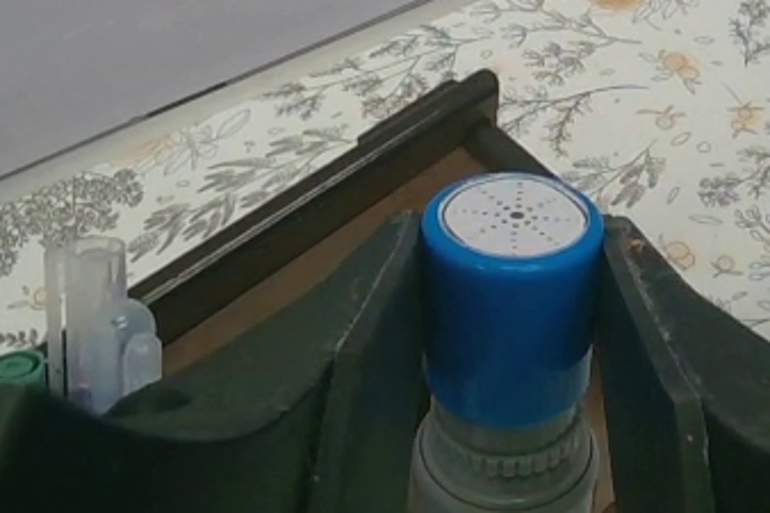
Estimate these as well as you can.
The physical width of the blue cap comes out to 0.024 m.
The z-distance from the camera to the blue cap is 0.127 m.
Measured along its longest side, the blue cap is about 0.038 m.
